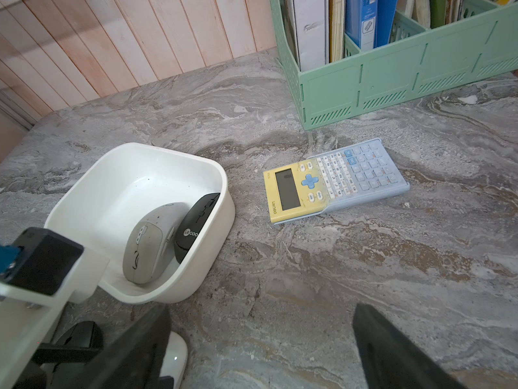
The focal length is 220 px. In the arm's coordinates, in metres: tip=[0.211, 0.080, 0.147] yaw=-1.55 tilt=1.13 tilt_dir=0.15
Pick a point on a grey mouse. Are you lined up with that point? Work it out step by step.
Grey mouse: at (149, 249)
Going straight down, the gripper lands at: (305, 344)
Gap right in the image ≈ -0.174 m
Gap up in the image ≈ 0.091 m
Image right, in the arm's axes = (cos(yaw), sin(yaw)) = (cos(-1.55), sin(-1.55)) = (0.021, -1.000)
Image up, in the arm's axes = (-sin(yaw), cos(yaw)) = (1.000, 0.021)
Move = gap right * image right + gap up * image up = -0.174 * (0.021, -1.000) + 0.091 * (1.000, 0.021) = (0.087, 0.176) m
New position = tip + move = (0.211, 0.080) + (0.087, 0.176) = (0.298, 0.256) m
Length of the move = sqrt(0.087^2 + 0.176^2) = 0.196 m
Lined up (within 0.02 m)? 0.196 >= 0.02, so no
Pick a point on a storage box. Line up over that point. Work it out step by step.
Storage box: at (430, 61)
Going straight down, the gripper lands at: (305, 344)
Gap right in the image ≈ 0.208 m
Gap up in the image ≈ 0.295 m
Image right, in the arm's axes = (cos(yaw), sin(yaw)) = (cos(-1.55), sin(-1.55)) = (0.021, -1.000)
Image up, in the arm's axes = (-sin(yaw), cos(yaw)) = (1.000, 0.021)
Move = gap right * image right + gap up * image up = 0.208 * (0.021, -1.000) + 0.295 * (1.000, 0.021) = (0.299, -0.202) m
New position = tip + move = (0.211, 0.080) + (0.299, -0.202) = (0.510, -0.122) m
Length of the move = sqrt(0.299^2 + (-0.202)^2) = 0.361 m
Lined up already (within 0.02 m)? 0.361 >= 0.02, so no
